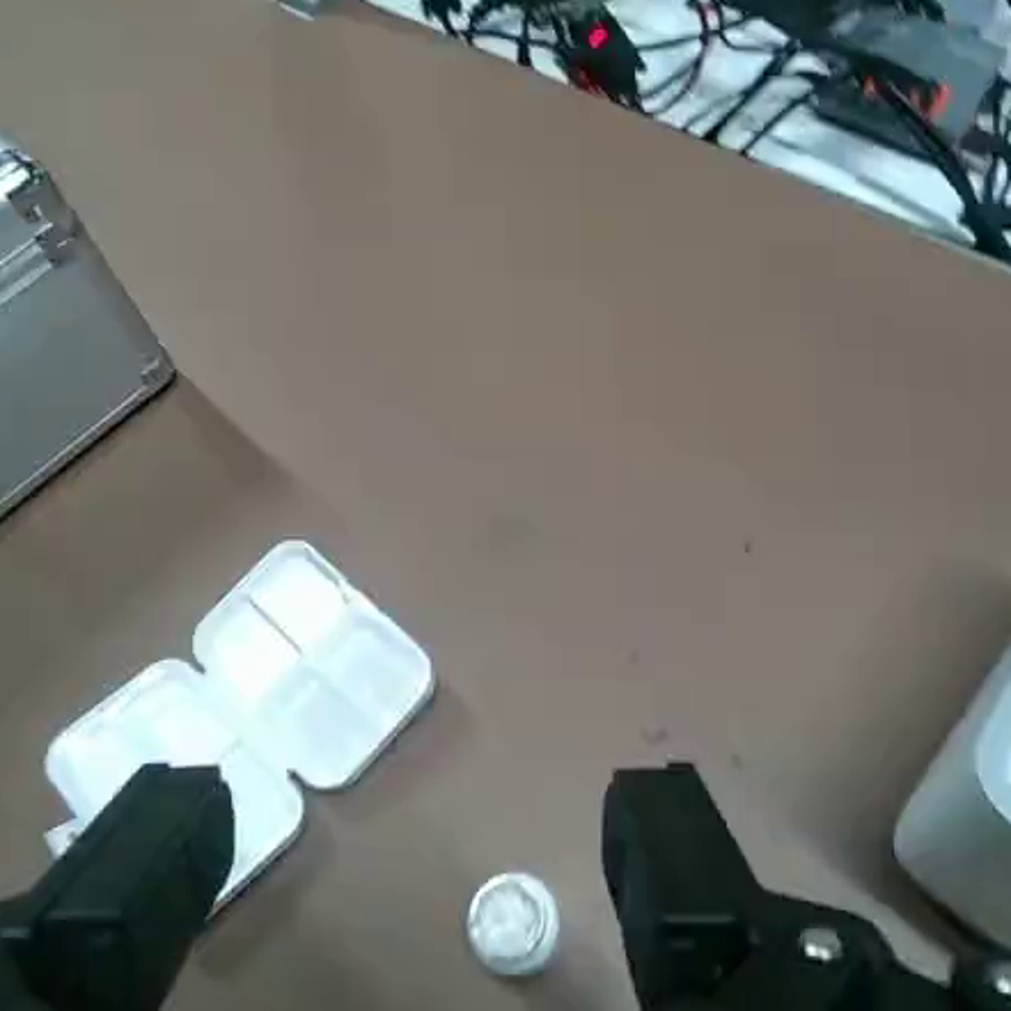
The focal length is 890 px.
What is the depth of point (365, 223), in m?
0.581
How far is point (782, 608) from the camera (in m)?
0.405
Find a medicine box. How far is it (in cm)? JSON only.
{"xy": [246, 716], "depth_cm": 40.1}
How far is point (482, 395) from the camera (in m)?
0.493
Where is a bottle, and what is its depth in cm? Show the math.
Position in the image: (510, 920)
Edges: (466, 925), (560, 925)
Apparent size = 560 - 466 = 94 px
Physical size ≈ 3.3 cm
Distance = focal length × physical size / apparent size = 890 × 3.3 / 94 = 31.2 cm
